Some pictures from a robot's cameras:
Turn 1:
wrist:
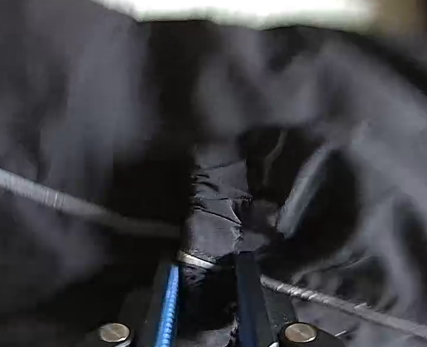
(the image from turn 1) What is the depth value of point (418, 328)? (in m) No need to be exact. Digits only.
0.14
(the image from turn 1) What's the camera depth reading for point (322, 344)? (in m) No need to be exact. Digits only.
0.07
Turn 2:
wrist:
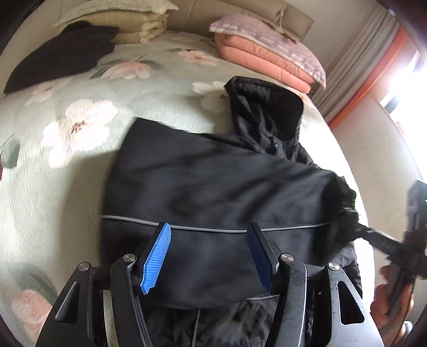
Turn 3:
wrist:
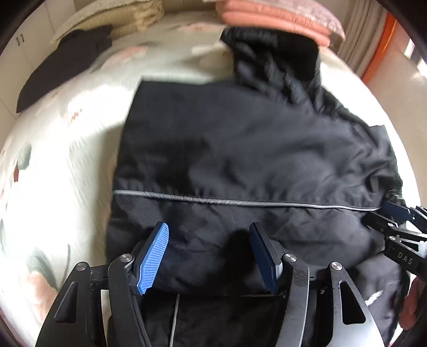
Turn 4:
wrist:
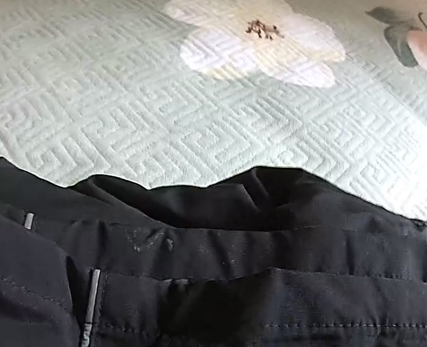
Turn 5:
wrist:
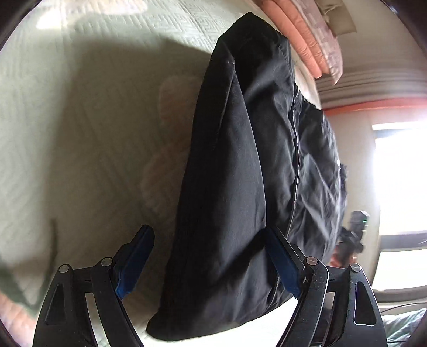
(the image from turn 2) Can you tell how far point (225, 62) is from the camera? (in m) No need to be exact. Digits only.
0.65
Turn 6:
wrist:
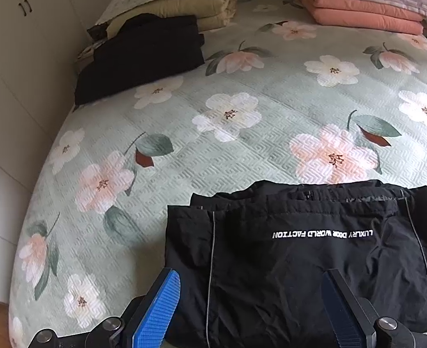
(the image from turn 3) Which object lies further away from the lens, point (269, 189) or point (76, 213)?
point (76, 213)
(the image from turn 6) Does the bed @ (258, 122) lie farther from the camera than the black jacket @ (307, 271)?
Yes
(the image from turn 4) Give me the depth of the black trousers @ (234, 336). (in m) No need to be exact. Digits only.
0.12
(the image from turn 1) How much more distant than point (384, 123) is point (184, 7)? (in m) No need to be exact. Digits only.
0.07
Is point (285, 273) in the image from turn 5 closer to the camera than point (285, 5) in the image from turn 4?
Yes
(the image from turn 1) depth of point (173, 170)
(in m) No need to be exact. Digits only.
0.15
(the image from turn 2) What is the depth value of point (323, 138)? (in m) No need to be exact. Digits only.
0.55
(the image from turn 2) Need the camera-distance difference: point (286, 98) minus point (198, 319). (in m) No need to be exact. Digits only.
0.25
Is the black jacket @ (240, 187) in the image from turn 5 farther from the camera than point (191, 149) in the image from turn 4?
No
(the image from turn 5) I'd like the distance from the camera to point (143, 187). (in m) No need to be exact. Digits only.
0.10
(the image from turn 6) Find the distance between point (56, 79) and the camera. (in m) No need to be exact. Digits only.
1.62
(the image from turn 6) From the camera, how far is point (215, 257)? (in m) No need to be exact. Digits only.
0.38
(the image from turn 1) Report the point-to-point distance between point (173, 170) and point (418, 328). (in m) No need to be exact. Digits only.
0.13
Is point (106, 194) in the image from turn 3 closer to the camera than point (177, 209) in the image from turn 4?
No
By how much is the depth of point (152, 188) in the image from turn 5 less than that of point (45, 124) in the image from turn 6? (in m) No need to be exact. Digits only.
1.49
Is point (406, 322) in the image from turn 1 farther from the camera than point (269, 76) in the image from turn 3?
No
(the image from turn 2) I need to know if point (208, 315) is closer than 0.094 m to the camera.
No
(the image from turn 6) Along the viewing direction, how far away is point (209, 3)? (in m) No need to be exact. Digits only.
0.99
